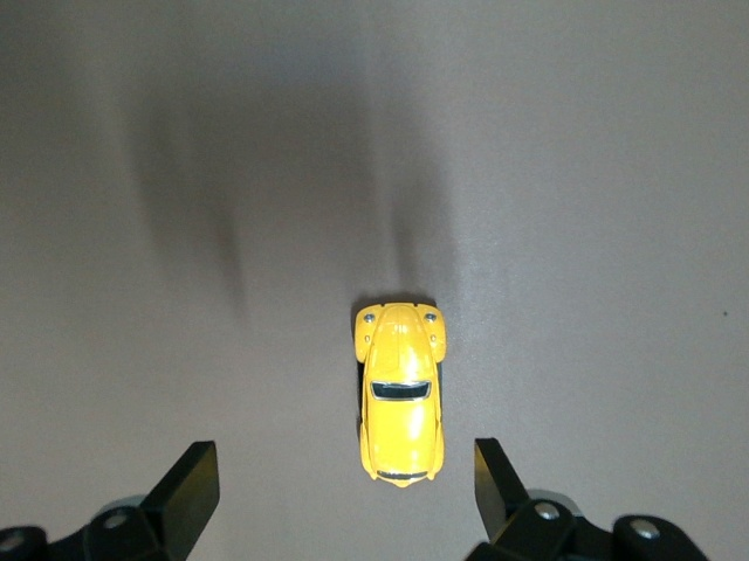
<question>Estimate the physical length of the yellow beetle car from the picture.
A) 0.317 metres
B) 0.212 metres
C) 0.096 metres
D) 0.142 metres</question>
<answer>C) 0.096 metres</answer>
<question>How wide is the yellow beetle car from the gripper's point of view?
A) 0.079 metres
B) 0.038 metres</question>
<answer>B) 0.038 metres</answer>
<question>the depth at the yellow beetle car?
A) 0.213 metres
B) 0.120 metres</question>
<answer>A) 0.213 metres</answer>
